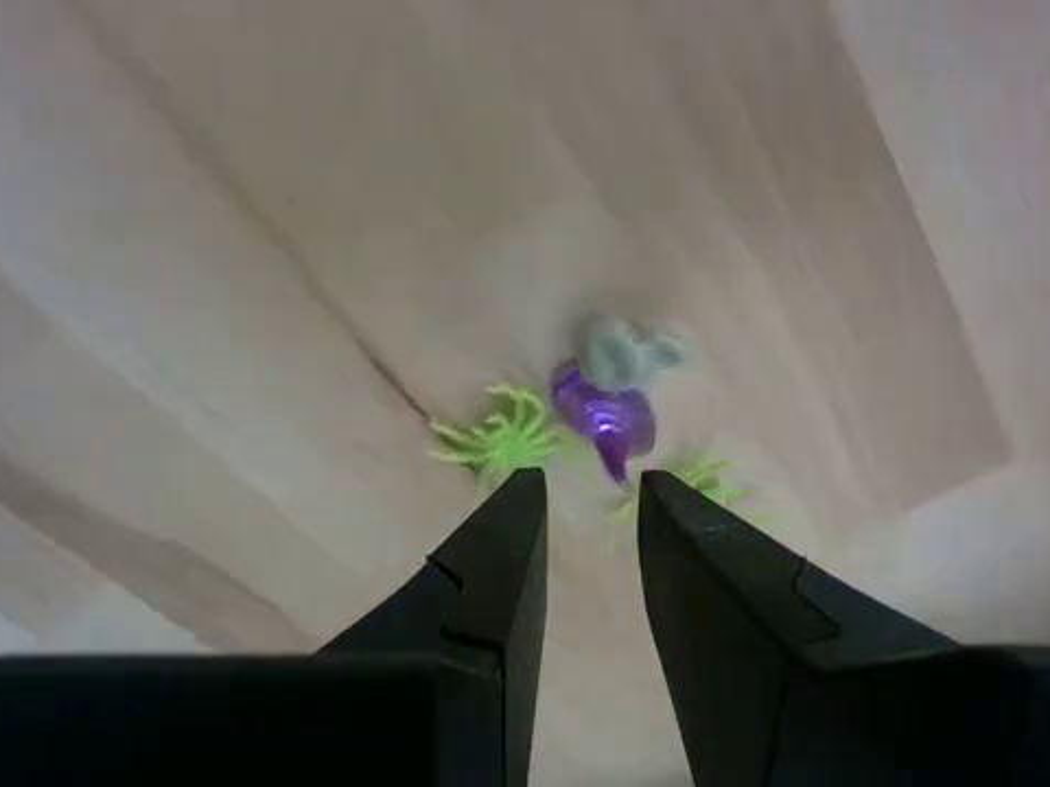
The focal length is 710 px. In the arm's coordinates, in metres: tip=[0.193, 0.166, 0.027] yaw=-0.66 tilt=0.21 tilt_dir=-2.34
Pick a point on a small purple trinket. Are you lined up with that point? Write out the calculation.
Small purple trinket: pixel (611, 416)
Going straight down, the gripper lands at: (600, 410)
Gap right in the image ≈ 0.002 m
Gap up in the image ≈ -0.001 m
Image right, in the arm's axes = (cos(yaw), sin(yaw)) = (cos(-0.66), sin(-0.66)) = (0.790, -0.613)
Image up, in the arm's axes = (-sin(yaw), cos(yaw)) = (0.613, 0.790)
Move = gap right · image right + gap up · image up = 0.002 · (0.790, -0.613) + (-0.001) · (0.613, 0.790) = (0.001, -0.002) m
Target = tip + move = (0.193, 0.166) + (0.001, -0.002) = (0.194, 0.164) m
Distance to move = √(0.001² + (-0.002)²) = 0.002 m
Lined up (within 0.02 m)? 0.002 < 0.02, so yes
